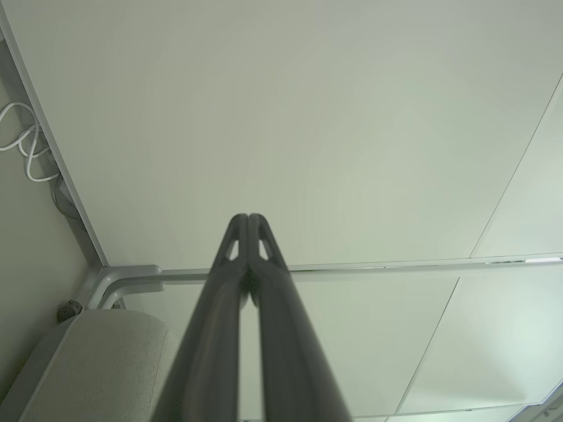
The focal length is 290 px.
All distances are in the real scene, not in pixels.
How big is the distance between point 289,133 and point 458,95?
1.285ft

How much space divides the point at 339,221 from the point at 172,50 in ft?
1.990

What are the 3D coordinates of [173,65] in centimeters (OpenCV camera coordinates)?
(-22.5, -30.5, 56.7)

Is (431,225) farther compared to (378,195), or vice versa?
(431,225)

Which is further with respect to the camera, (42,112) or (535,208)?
(535,208)

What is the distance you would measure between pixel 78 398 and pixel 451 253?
105.3cm

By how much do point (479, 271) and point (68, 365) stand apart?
1159 mm

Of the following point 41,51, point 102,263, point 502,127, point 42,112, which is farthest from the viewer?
point 102,263

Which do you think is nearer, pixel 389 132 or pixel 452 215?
pixel 389 132

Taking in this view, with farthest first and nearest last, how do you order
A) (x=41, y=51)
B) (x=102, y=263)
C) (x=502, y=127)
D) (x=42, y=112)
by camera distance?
(x=102, y=263) → (x=502, y=127) → (x=42, y=112) → (x=41, y=51)

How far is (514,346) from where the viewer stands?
4.180ft

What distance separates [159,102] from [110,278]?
1.946 feet

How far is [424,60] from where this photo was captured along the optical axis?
61.8 cm

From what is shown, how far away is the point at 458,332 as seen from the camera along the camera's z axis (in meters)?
1.173

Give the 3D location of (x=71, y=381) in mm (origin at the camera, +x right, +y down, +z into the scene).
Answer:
(-401, 329, 509)

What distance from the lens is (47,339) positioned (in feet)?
1.960

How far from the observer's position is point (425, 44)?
60.1 centimetres

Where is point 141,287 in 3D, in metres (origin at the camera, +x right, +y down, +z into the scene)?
(-0.471, 0.258, 0.928)

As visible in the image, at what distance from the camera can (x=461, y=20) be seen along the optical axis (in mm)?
580

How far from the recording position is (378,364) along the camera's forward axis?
128.6cm

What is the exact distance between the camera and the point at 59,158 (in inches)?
25.64

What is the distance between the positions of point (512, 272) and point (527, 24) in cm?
75.2

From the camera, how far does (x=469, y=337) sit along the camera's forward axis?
3.926 feet
